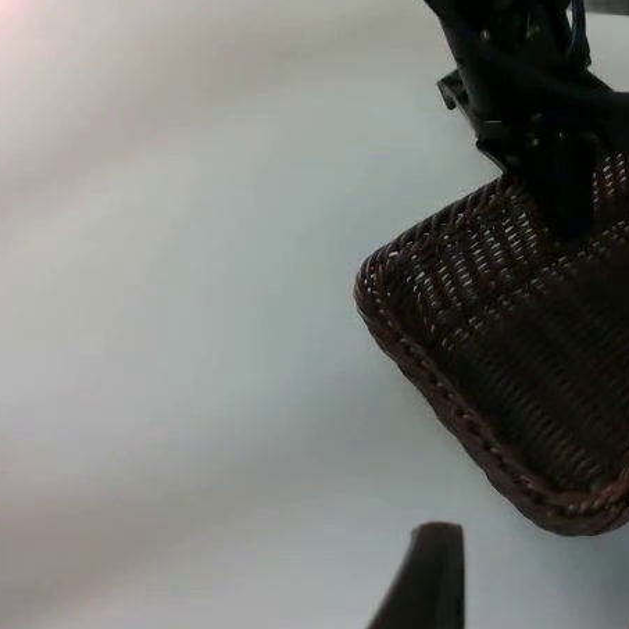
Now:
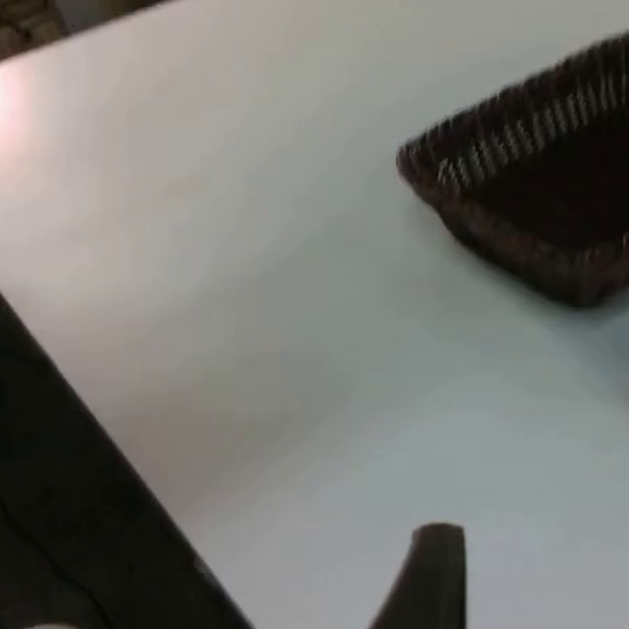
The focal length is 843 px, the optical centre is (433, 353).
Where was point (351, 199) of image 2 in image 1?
[301, 279]
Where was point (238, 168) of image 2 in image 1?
[159, 208]
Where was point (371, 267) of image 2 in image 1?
[315, 401]
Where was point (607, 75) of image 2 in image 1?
out of view
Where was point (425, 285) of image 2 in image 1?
[380, 440]
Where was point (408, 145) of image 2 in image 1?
[373, 258]
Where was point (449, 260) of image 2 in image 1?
[414, 400]
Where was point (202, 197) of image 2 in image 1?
[109, 255]
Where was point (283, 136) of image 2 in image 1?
[223, 158]
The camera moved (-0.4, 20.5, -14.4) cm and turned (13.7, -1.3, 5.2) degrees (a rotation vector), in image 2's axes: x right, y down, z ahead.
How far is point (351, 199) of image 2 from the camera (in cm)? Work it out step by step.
In image 1: (301, 279)
Lens distortion: small
Corrected for the turn = (301, 279) rotated by (-13.7, 1.3, -5.2) degrees = (322, 493)
Parallax in y = 493 - 199 = 294 px
Pixels from centre = 493 - 353 = 140 px
Depth = (focal length * move down - pixels from centre * move ahead) / parallax = (843 * 20.5 - 140 * (-14.4)) / 294 = (17281.5 - (-2016)) / 294 = 19297.5 / 294 = 65.6 cm
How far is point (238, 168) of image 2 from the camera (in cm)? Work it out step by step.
In image 1: (159, 208)
Lens distortion: small
Corrected for the turn = (159, 208) rotated by (-13.7, 1.3, -5.2) degrees = (180, 435)
Parallax in y = 435 - 168 = 267 px
Pixels from centre = 435 - 353 = 82 px
Depth = (focal length * move down - pixels from centre * move ahead) / parallax = (843 * 20.5 - 82 * (-14.4)) / 267 = (17281.5 - (-1180.8)) / 267 = 18462.3 / 267 = 69.1 cm
